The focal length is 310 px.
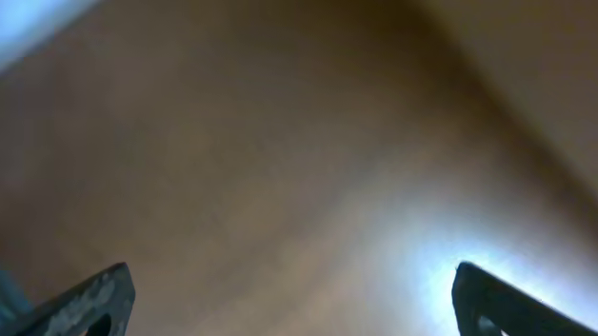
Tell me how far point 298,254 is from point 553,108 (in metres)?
0.37

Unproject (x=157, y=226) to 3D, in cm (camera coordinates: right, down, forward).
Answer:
(-17.5, 7.2, 37.9)

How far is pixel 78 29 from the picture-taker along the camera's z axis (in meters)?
0.39

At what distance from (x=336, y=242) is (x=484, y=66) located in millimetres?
311

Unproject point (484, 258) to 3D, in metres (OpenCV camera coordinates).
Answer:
(0.243, 0.119, 0.406)

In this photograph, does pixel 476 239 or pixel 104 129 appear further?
pixel 476 239

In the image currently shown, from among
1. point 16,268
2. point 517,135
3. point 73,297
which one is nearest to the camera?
point 73,297

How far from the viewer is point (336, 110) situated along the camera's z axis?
1.325 feet

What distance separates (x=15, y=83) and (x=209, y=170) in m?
0.27

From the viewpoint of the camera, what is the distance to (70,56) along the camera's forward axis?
38.4 cm

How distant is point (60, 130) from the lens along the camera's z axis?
0.38 meters

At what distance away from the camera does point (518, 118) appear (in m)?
0.42

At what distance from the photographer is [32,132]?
37.5 cm

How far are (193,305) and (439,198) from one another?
340mm

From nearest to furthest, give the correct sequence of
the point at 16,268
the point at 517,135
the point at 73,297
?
1. the point at 73,297
2. the point at 16,268
3. the point at 517,135

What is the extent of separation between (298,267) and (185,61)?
0.987 feet

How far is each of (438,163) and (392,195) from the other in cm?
7.6

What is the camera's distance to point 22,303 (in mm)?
354

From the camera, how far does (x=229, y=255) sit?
1.257 ft

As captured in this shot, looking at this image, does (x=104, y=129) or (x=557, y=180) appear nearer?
(x=104, y=129)

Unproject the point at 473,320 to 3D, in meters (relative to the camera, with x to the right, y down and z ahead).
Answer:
(0.048, 0.042, 0.084)

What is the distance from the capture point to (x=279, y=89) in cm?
40.1

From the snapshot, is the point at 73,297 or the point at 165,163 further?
the point at 165,163
